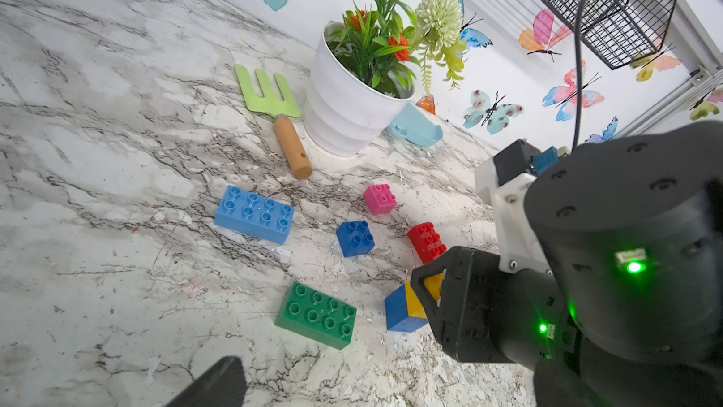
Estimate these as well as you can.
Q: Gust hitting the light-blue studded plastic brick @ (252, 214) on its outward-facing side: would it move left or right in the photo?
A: right
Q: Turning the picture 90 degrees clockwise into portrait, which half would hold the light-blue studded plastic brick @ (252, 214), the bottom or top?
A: top
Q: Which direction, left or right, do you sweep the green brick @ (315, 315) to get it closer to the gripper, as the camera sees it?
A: right
